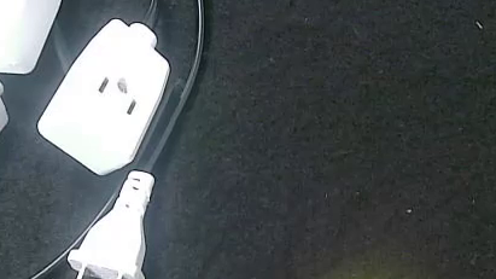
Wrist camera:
Would you say the free socket is wider than 0.07 m? Return JSON. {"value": false}
Estimate the camera's range to the loose plug. (Unit: m) Return JSON. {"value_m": 0.173}
What's the range from the camera to the free socket (m)? Return JSON. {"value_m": 0.184}
